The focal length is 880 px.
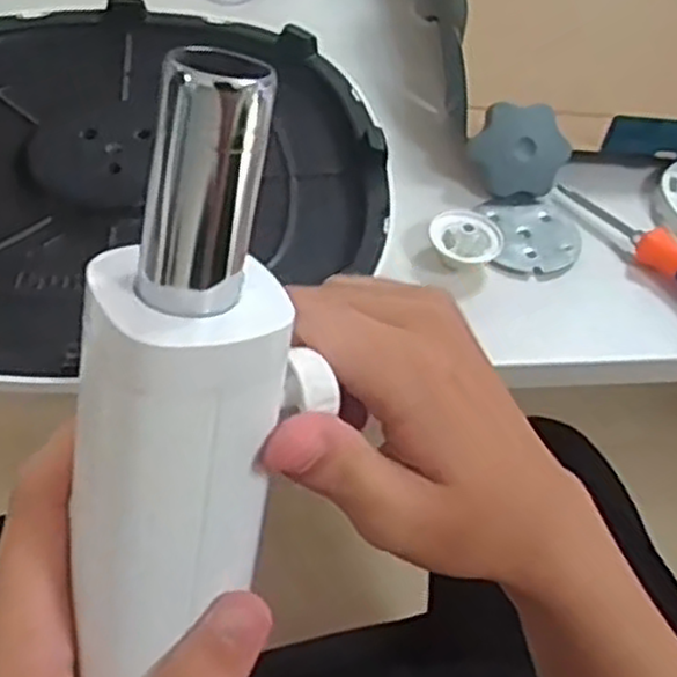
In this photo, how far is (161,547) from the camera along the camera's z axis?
227 mm

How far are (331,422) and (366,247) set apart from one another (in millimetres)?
363

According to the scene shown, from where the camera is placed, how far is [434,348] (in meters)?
0.254

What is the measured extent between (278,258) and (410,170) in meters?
0.131

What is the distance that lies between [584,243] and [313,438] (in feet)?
1.563

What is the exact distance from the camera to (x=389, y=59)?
2.560 ft

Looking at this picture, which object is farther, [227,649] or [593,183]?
[593,183]

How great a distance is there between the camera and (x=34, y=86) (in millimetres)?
697

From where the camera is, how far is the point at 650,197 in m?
0.695

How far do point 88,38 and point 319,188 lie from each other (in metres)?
0.257

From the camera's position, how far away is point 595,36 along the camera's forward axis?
89.3 cm

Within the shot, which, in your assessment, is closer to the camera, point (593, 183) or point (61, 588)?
point (61, 588)

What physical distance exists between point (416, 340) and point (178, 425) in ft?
0.257

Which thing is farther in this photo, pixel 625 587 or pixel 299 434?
pixel 625 587

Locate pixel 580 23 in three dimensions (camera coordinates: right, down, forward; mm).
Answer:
(251, -326, 895)

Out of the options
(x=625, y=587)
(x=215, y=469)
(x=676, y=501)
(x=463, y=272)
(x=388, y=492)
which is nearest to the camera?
(x=215, y=469)

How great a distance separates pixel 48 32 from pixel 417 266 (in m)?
0.379

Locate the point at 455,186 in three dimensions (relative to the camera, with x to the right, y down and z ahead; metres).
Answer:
(0.091, -0.118, 0.678)

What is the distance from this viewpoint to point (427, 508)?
0.832 ft

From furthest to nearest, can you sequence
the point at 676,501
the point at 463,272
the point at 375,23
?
the point at 676,501
the point at 375,23
the point at 463,272

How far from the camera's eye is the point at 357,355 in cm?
24.5

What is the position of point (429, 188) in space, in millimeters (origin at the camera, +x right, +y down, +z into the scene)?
(70, -116, 670)

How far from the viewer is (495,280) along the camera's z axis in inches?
24.51
